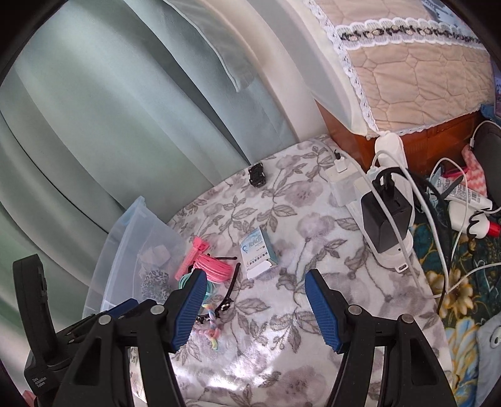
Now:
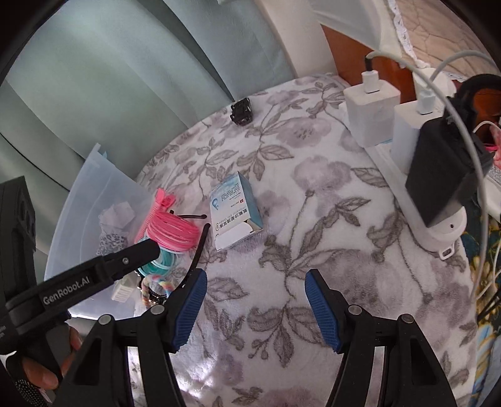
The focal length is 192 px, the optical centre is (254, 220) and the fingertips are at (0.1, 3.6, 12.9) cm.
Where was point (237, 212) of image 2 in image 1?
[261, 254]
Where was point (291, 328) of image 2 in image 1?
[298, 325]
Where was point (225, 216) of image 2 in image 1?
[253, 257]
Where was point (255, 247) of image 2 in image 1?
[273, 277]
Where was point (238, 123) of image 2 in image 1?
[255, 186]
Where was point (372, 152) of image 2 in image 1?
[348, 207]
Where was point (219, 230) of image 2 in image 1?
[249, 266]
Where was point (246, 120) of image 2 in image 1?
[261, 183]
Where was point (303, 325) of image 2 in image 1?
[306, 322]
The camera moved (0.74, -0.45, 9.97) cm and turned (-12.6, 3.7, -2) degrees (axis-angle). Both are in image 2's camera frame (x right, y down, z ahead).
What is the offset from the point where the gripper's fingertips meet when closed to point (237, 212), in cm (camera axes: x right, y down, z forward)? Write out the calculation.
Match in image 1: (261, 254)
Lens distortion: small
With the camera's turn undone = (261, 254) rotated by (12.6, -3.7, 2) degrees = (248, 211)
Shift in x = 248 - 237 = 11 px
Pixels from centre = 248 - 254 = -6 px
Depth = (focal length × move right - pixels from centre × move ahead) / shift = (192 × 0.74 - (-6) × 9.97) / 11 = (142.08 - (-59.82)) / 11 = 201.9 / 11 = 18.4 cm
Right of the camera = (x - centre x) × depth / focal length = (237 - 254) × 18.4 / 192 = -1.6 cm
Down from the camera = (y - centre y) × depth / focal length = (212 - 220) × 18.4 / 192 = -0.8 cm
From the fingertips = (right, down, depth) - fingertips = (-1.6, -0.8, 18.4) - (0.1, 3.6, 12.9) = (-1.7, -4.4, 5.5) cm
Would the fingertips close on that exact spot? no
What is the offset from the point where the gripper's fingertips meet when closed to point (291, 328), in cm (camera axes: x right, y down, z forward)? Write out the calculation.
Match in image 1: (298, 325)
Lens distortion: too large to triangulate
Depth by eye ≈ 13.8 cm
Right of the camera ≈ 3.0 cm
Down from the camera ≈ 8.8 cm
From the fingertips = (right, down, depth) - fingertips = (3.0, 8.8, 13.8) - (0.1, 3.6, 12.9) = (2.9, 5.2, 0.9) cm
Would the fingertips close on that exact spot? no
